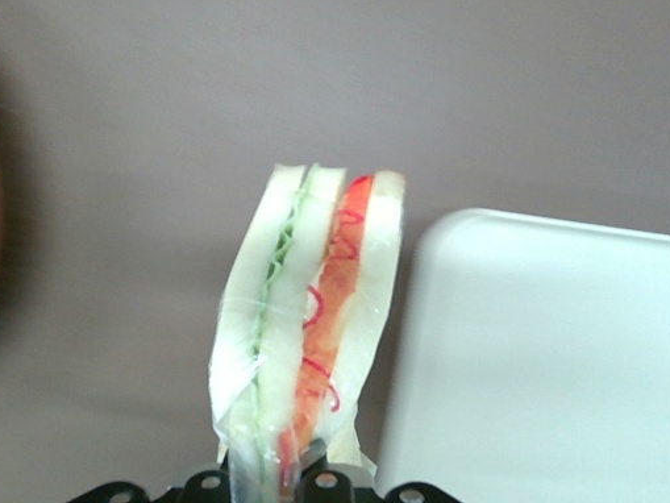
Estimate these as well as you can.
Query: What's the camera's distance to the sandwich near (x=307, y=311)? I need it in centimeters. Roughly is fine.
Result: approx. 14 centimeters
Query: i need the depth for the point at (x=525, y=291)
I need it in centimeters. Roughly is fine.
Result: approx. 31 centimeters
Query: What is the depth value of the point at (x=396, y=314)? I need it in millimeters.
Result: approx. 314 millimeters
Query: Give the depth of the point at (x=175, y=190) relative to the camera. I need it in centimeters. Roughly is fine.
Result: approx. 30 centimeters
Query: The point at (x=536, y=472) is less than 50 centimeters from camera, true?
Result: yes
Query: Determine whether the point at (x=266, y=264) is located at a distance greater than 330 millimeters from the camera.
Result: no
